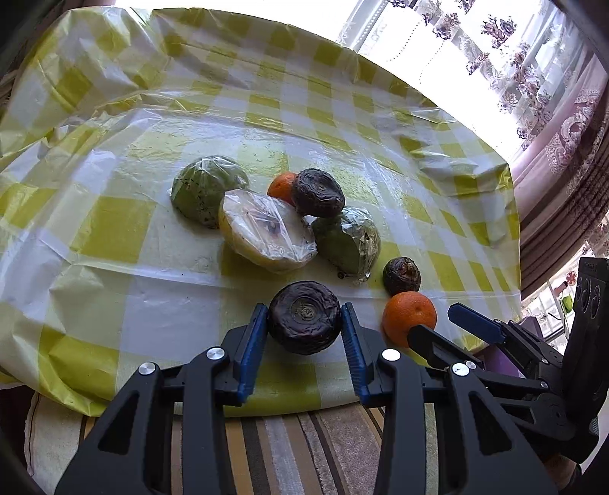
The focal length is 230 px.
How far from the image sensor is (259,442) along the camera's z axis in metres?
0.090

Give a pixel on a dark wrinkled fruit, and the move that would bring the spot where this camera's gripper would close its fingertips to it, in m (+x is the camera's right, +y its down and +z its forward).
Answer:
[305,318], offset (0.000, -0.003, -0.020)

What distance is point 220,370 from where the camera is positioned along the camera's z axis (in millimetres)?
70

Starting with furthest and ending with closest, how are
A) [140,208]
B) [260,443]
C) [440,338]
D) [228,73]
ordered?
[228,73] > [140,208] > [440,338] > [260,443]

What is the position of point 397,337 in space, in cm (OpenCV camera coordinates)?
(6.4, 5.9, 14.7)

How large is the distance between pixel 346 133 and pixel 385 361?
16.29 inches

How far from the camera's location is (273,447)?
0.089m

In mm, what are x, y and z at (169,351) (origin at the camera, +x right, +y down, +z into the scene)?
(-72, 52, 101)

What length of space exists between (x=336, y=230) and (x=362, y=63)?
1.819 feet

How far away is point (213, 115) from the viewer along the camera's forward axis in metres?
0.254

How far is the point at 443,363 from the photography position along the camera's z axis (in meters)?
0.102

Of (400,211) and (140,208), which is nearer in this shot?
(140,208)

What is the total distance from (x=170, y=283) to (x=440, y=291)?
0.251 meters

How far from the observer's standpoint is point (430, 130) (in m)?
0.485

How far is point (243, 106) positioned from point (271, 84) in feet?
0.419

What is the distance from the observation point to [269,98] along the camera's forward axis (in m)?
0.370

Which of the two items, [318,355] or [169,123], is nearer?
[318,355]

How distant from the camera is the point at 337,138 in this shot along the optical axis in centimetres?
35.4
